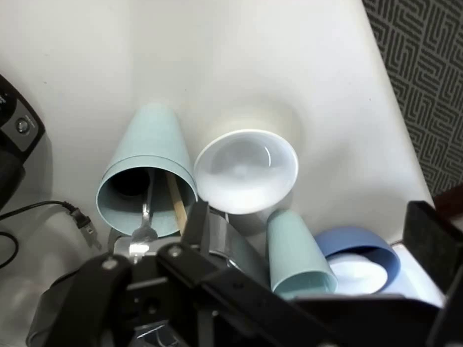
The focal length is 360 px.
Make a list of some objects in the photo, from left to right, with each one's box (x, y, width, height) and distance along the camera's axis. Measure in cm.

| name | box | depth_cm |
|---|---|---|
| light blue cup | [96, 104, 101, 133] | 34.1 |
| metal spoon | [129, 168, 29, 96] | 32.0 |
| wooden stick | [165, 171, 22, 64] | 34.0 |
| white bowl | [194, 129, 104, 85] | 48.8 |
| light blue cup | [267, 210, 71, 89] | 44.9 |
| blue bowl | [315, 226, 85, 64] | 54.9 |
| white oval object | [328, 253, 60, 42] | 56.0 |

